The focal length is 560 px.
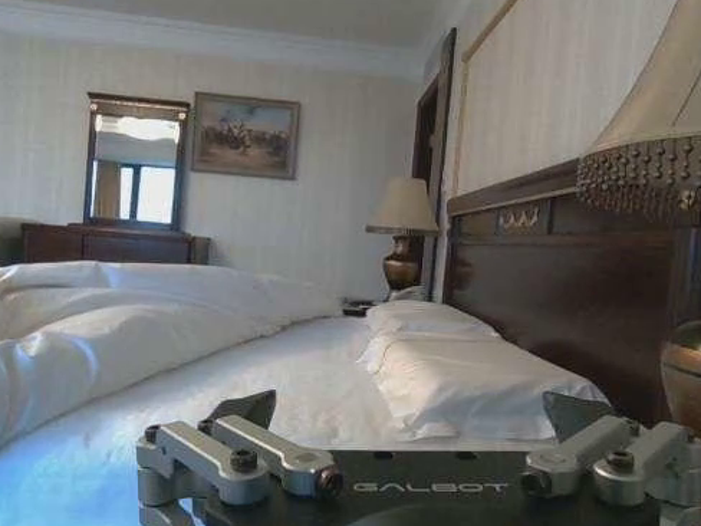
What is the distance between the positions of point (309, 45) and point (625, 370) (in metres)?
3.940

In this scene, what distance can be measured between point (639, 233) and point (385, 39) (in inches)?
141.34

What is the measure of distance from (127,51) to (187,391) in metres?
3.916

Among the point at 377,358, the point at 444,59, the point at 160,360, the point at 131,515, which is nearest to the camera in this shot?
the point at 131,515

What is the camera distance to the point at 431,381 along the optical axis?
1081mm

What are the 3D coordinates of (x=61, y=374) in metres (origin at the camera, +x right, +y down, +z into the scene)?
(-0.503, 0.195, 1.005)

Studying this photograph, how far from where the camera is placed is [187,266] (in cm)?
168.7

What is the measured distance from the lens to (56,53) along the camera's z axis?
171.54 inches

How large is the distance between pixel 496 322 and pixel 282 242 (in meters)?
2.739

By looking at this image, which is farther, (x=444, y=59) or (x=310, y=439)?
(x=444, y=59)

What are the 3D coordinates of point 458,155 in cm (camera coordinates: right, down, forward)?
(57.6, -56.6, 296.0)

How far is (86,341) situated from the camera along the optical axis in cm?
109.8

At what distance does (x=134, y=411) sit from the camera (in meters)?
1.058

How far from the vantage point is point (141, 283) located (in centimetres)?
149.7

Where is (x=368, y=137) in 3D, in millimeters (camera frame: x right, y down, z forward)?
(149, -1001, 4503)

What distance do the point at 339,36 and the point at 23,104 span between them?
95.46 inches

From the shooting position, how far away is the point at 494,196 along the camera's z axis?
6.854 ft

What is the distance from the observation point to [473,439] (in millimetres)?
1007

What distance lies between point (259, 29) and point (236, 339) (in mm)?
3263

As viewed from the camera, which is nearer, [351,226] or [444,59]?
[444,59]

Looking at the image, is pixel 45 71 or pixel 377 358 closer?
pixel 377 358

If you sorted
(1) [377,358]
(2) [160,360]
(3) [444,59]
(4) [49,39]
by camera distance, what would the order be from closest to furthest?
(2) [160,360], (1) [377,358], (3) [444,59], (4) [49,39]

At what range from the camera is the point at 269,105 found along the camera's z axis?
14.601 feet
